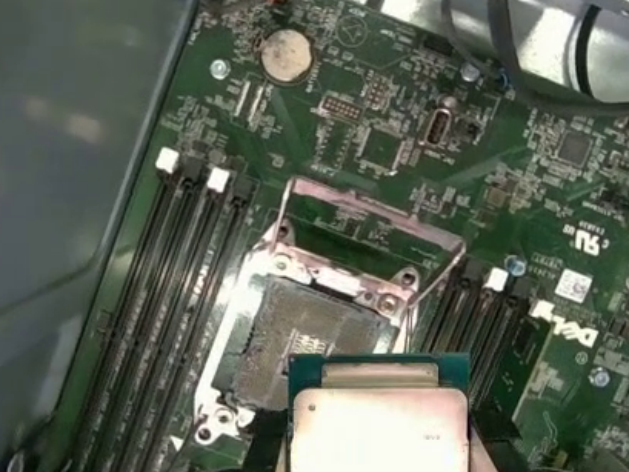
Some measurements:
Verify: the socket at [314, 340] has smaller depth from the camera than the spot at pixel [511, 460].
nope
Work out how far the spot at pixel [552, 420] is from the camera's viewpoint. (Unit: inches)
10.4
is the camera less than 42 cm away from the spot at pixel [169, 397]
yep
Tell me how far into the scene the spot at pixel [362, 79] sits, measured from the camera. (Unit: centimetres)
24.5
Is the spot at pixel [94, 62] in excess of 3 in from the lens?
yep
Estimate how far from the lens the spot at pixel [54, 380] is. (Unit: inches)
10.5
